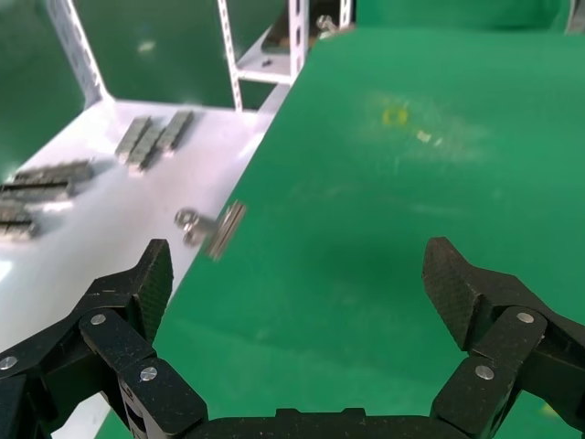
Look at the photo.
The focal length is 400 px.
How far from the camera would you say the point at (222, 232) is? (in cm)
40.8 cm

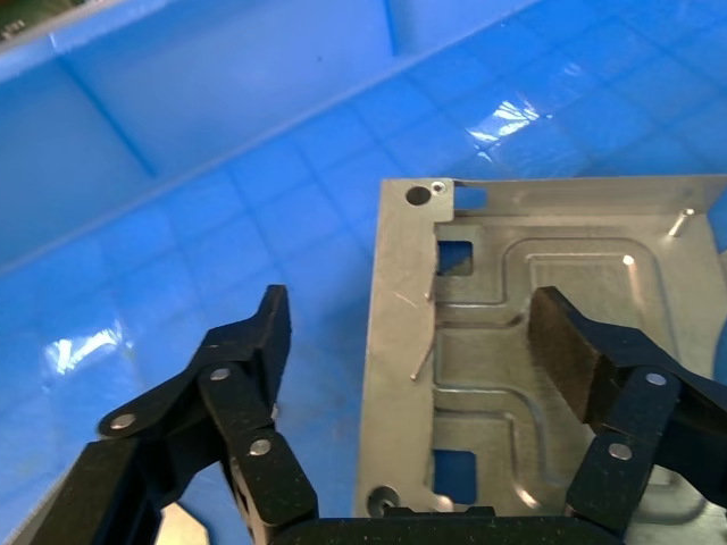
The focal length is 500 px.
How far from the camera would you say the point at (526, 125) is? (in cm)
22.6 cm

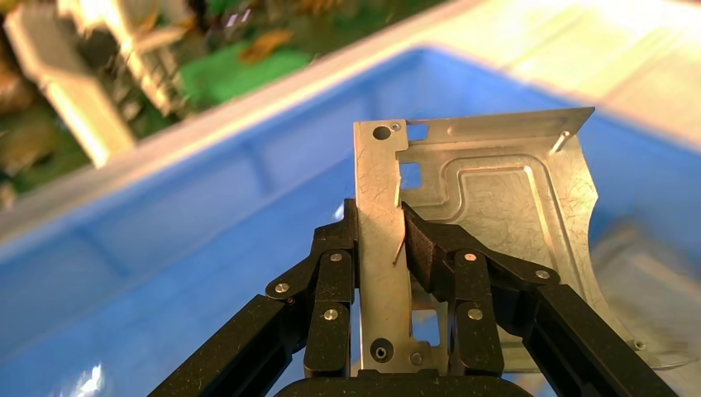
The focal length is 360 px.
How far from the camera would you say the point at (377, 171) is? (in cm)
16.7 cm

